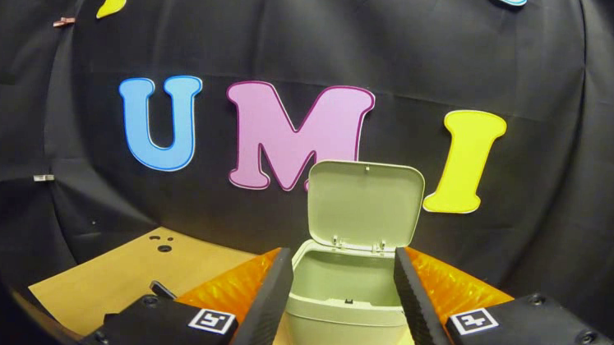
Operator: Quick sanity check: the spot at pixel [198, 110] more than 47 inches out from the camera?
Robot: No
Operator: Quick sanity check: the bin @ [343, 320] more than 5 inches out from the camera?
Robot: Yes
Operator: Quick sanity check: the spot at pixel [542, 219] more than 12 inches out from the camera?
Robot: Yes
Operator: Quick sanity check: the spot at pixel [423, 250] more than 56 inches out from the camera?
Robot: No
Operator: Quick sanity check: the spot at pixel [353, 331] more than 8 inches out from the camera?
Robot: Yes
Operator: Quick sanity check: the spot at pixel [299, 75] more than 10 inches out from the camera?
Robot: Yes
